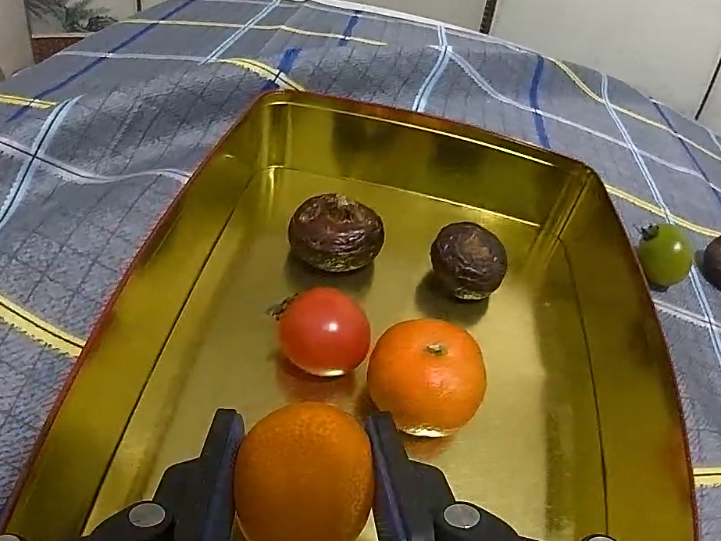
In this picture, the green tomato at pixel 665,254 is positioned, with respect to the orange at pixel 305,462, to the right.
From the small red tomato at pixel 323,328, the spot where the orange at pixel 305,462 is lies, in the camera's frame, 0.2 in left, 0.9 in down and 2.5 in back.
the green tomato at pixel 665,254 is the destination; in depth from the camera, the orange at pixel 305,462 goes farther
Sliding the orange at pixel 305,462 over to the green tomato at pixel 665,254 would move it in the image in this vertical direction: up.
